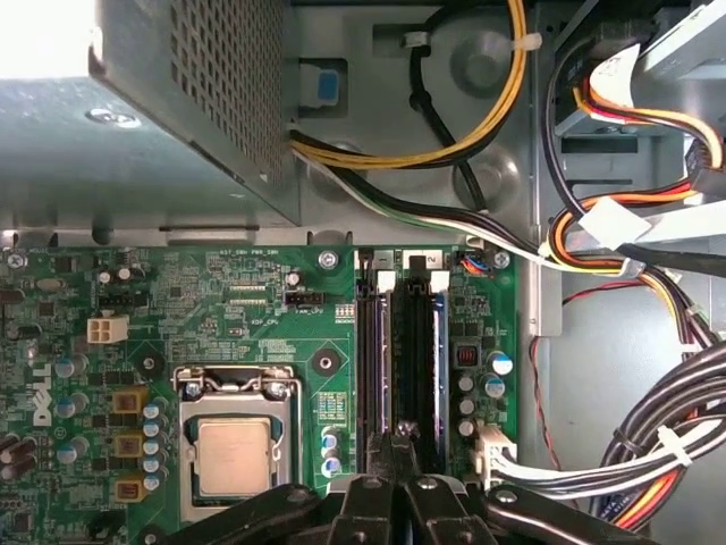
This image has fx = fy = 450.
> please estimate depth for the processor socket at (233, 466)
18.3 centimetres
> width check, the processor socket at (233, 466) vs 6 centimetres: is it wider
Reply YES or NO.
NO
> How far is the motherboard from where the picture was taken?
18.6 centimetres
